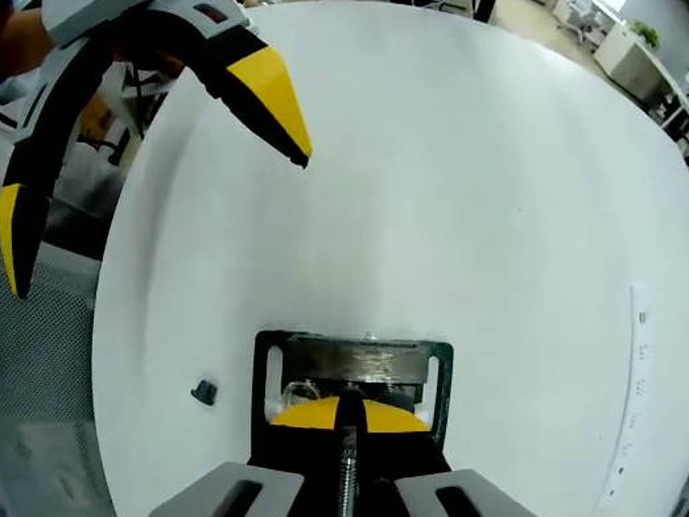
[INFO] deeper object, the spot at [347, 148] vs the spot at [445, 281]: The spot at [347, 148].
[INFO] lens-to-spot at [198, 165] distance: 22.8 cm.
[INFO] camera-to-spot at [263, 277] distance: 20.1 cm.
